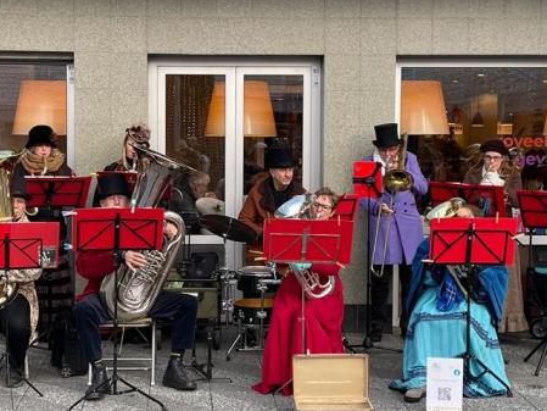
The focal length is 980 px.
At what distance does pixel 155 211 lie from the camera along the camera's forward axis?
679cm

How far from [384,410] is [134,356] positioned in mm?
2572

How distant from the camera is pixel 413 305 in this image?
784 centimetres

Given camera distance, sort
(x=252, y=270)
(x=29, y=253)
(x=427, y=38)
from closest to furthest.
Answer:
(x=29, y=253) → (x=252, y=270) → (x=427, y=38)

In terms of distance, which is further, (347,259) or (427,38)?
(427,38)

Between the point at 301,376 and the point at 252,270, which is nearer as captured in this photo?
the point at 301,376

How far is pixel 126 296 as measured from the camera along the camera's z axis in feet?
24.6

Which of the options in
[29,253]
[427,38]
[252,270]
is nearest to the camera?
[29,253]

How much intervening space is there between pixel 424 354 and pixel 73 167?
4.34 m

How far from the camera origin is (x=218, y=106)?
1038cm

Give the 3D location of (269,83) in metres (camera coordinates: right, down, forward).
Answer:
(-0.04, -1.30, 10.43)

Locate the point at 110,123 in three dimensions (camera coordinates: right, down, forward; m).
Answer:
(-1.69, -0.84, 10.06)

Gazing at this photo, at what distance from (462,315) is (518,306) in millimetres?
2462

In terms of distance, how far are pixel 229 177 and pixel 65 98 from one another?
193 cm

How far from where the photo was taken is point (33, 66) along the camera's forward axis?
1030cm

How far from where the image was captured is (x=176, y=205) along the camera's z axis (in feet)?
29.8

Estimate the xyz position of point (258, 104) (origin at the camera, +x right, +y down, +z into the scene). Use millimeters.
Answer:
(-156, -1076, 10421)

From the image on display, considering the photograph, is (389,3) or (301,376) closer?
(301,376)

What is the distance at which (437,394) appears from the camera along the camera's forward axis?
7073 millimetres

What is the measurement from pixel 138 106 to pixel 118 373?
3118 mm

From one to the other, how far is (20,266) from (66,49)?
3.81 m

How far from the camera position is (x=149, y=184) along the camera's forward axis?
7.17 metres

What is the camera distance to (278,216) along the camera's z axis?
7663 millimetres
